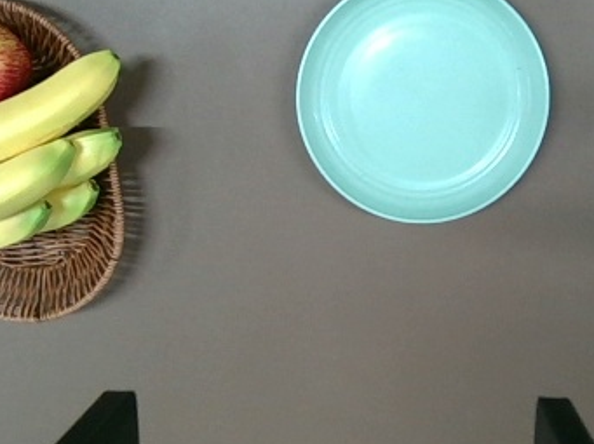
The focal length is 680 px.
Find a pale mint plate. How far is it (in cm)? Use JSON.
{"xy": [422, 79], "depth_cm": 54.6}
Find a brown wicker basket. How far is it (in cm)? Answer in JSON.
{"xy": [35, 279], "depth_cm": 60.4}
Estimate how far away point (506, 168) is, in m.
0.55
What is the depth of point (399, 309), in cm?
60.0
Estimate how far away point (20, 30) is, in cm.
54.1
